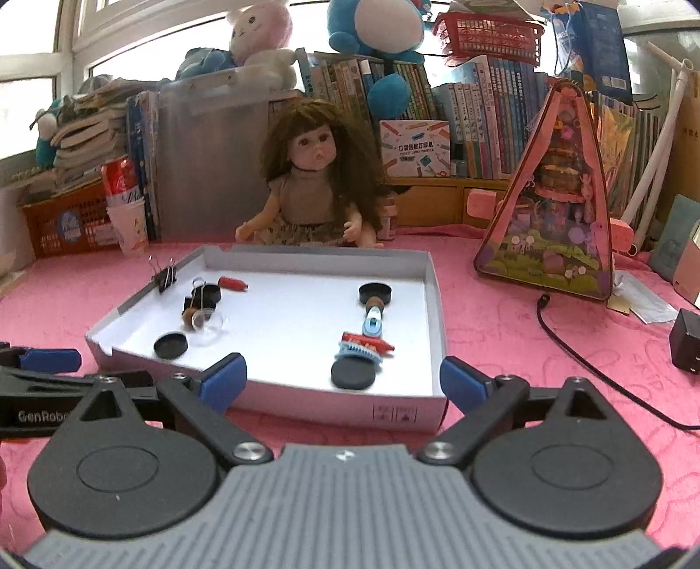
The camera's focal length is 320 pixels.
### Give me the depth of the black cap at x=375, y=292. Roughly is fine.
34 centimeters

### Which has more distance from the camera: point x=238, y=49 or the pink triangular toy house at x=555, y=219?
point x=238, y=49

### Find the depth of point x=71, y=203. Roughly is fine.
51 centimeters

